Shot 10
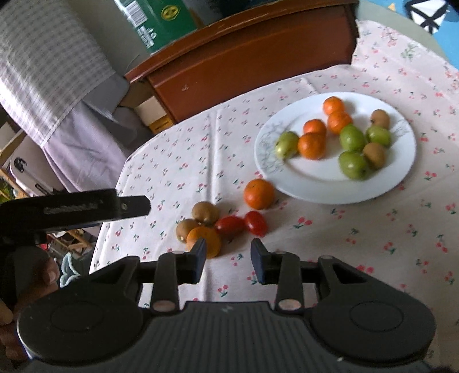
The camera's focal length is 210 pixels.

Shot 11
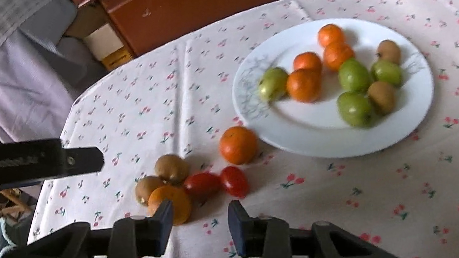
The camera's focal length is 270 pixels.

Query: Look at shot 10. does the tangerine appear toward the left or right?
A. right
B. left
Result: A.
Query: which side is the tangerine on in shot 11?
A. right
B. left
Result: A.
